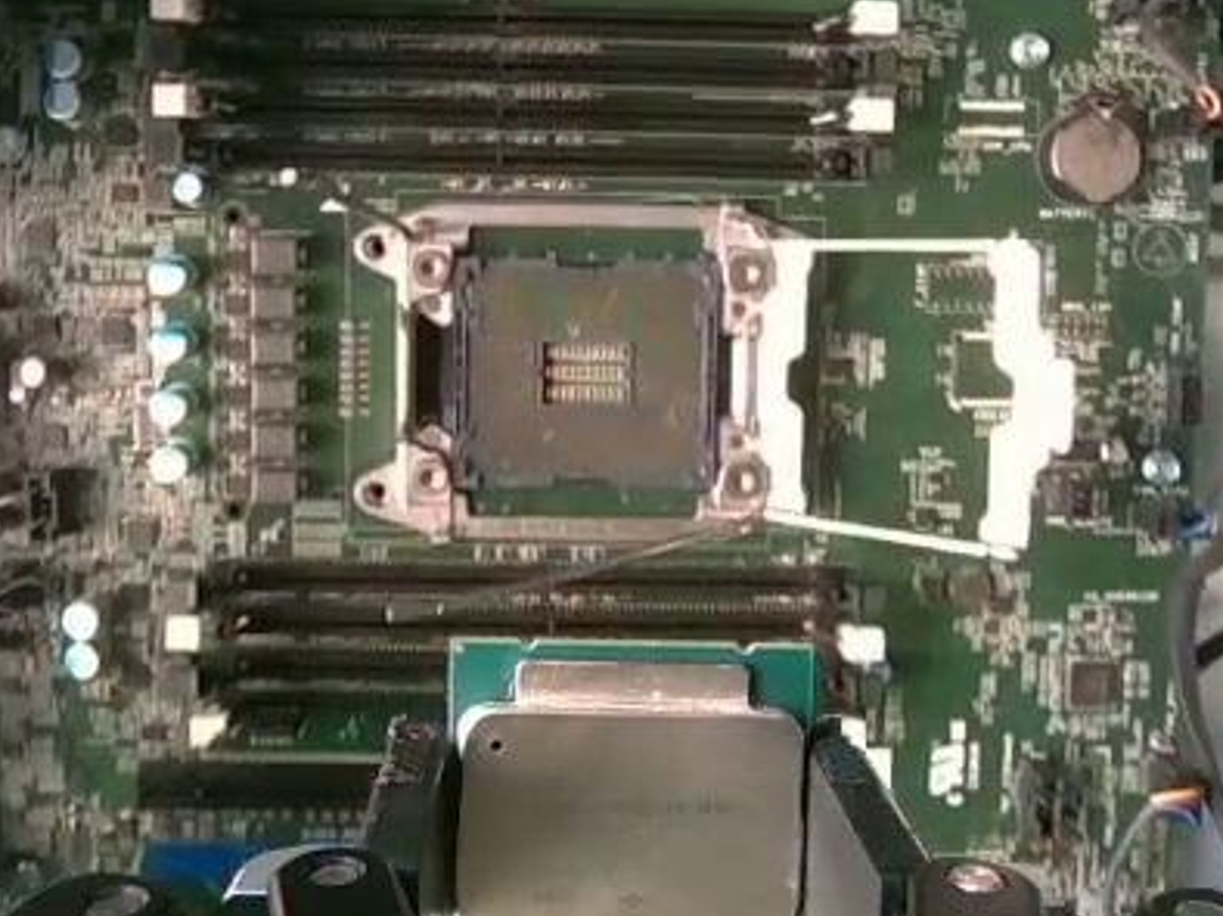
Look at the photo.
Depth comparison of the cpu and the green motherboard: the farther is the green motherboard.
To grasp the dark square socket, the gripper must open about 5.8 cm.
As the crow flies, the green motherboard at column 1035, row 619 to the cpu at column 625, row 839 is 17.2 cm.
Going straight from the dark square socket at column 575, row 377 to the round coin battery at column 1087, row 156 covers 12.5 cm.
